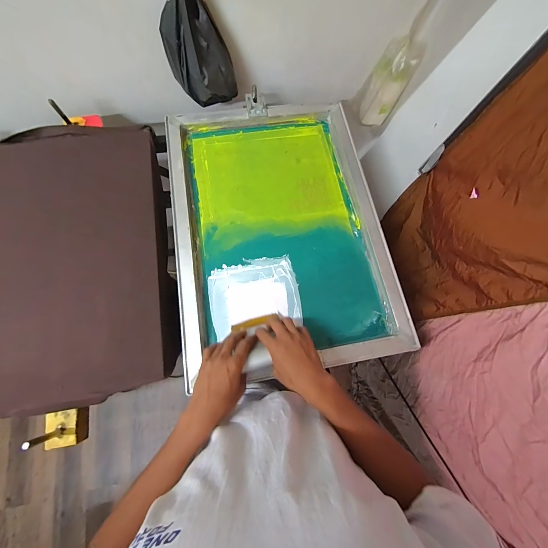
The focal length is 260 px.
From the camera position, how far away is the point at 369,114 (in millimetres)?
845

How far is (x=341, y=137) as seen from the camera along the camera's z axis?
2.262 feet

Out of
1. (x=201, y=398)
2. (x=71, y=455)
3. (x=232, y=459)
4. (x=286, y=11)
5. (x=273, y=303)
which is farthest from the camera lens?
(x=71, y=455)

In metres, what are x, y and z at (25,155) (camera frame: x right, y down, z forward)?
(-0.600, -0.285, 0.627)

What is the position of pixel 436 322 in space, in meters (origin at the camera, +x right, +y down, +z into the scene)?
(0.410, 0.121, 0.656)

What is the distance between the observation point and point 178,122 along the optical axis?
0.666m

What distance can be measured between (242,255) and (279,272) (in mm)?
92

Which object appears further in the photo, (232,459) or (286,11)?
(286,11)

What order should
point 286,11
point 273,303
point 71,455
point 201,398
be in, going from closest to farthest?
1. point 201,398
2. point 273,303
3. point 286,11
4. point 71,455

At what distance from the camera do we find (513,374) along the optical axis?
0.452 meters

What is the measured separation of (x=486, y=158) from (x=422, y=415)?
24.14 inches

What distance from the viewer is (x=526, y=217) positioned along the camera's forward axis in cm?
45.2

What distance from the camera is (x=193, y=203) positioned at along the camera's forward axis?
61.6cm

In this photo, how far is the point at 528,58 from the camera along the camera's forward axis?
0.469 metres

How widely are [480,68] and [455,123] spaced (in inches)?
4.27

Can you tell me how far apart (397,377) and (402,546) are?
0.637 m

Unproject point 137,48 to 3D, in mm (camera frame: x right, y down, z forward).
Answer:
(-358, -594, 683)

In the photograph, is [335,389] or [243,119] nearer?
[335,389]

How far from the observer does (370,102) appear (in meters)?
0.812

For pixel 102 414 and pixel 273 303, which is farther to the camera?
pixel 102 414

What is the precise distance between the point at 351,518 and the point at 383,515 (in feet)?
0.103

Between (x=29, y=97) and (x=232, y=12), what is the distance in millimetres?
1077

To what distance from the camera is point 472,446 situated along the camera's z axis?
0.521 metres
